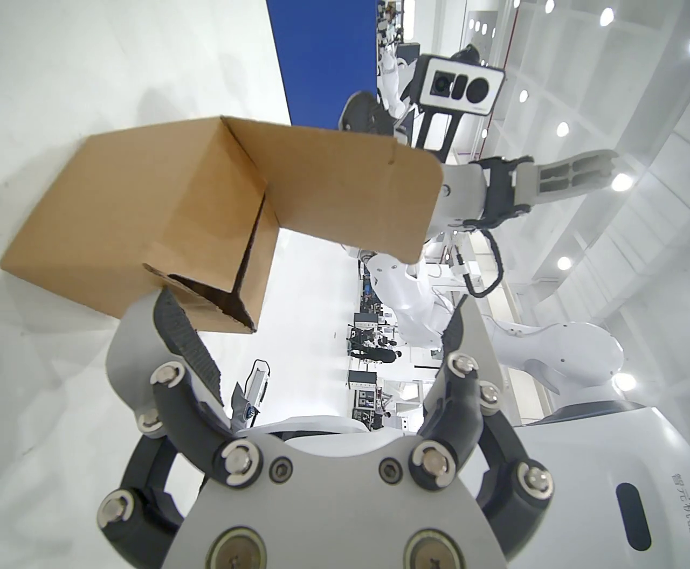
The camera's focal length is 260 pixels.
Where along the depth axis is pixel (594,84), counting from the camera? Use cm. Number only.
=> 377.5
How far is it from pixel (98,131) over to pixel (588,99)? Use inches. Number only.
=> 263.8
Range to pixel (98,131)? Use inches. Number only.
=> 5.1
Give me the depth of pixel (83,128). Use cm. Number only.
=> 12.2
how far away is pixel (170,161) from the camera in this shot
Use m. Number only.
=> 0.102
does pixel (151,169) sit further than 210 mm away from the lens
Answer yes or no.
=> No
